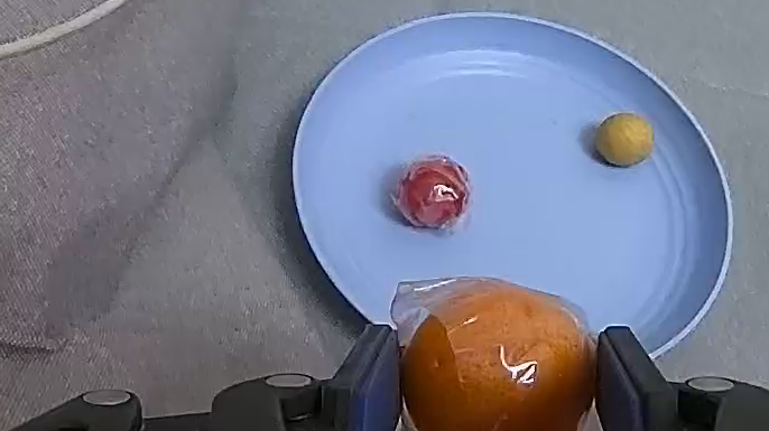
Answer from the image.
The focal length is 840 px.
Compared with 7 cm, is the wrapped red fruit at <434, 191> wider? Answer in JSON.
Answer: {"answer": false}
i want the light blue plate at <529, 214> where the yellowish round fruit at <624, 138> is. how far left/right, up/down and forward/back in camera terms? In cm, please. Positive means right and down and forward. Answer in JSON.
Answer: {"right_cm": 5, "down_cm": -4, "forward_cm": 2}
To reach the yellowish round fruit at <624, 138>, which way would the wrapped red fruit at <434, 191> need to slide across the image, right or left? Answer in JSON.
Answer: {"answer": "right"}
